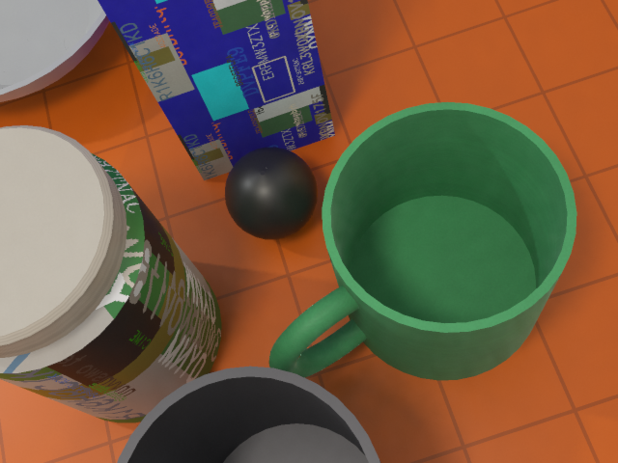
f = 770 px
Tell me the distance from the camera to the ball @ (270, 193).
31.1 centimetres
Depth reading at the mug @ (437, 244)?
33.0 centimetres
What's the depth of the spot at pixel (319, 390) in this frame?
21.9 centimetres
